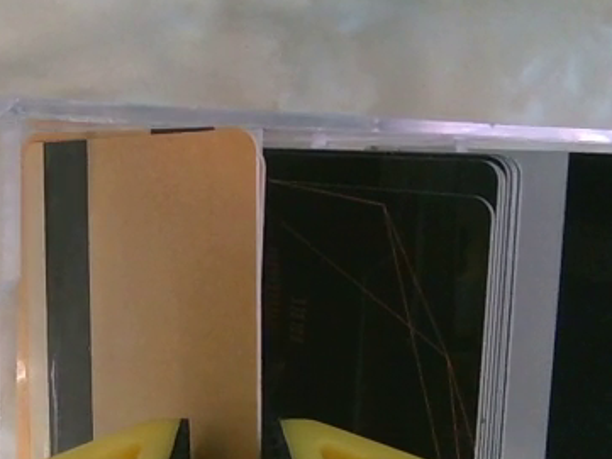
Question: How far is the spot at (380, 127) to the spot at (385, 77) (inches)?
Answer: 0.5 in

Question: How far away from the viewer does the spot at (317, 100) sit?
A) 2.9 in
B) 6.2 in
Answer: B)

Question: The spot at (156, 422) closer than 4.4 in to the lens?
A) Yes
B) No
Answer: A)

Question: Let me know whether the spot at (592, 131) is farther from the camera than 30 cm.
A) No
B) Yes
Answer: A)

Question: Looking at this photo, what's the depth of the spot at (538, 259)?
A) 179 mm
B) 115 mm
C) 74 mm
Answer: B)

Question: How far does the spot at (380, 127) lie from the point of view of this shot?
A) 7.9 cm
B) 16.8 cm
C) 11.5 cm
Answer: B)

